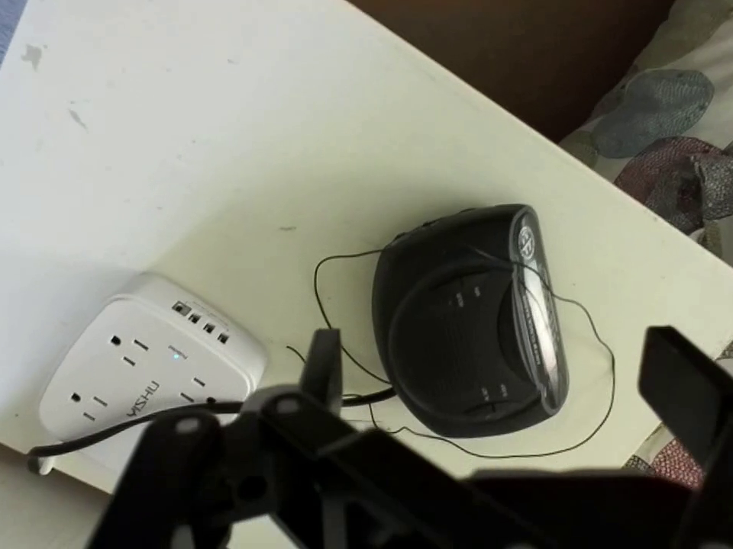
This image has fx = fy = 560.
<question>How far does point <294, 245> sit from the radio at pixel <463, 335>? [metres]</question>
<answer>Close to 0.115 metres.</answer>
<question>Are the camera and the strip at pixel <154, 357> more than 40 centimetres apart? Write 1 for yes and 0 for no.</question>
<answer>0</answer>
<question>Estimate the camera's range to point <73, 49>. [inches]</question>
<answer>12.3 inches, roughly.</answer>
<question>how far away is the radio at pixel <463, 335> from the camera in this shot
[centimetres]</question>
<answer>Roughly 30.1 centimetres.</answer>
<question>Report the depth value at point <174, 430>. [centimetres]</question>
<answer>It's 10.7 centimetres away.</answer>
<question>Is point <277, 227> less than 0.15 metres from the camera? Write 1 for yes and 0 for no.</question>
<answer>0</answer>
